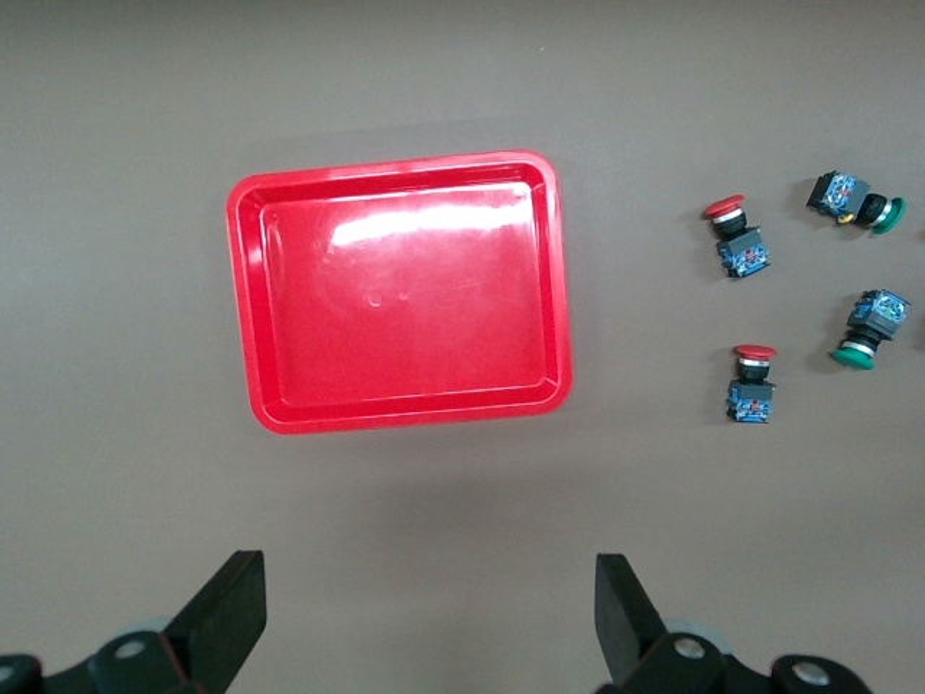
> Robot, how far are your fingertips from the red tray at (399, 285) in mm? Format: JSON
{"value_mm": 447}
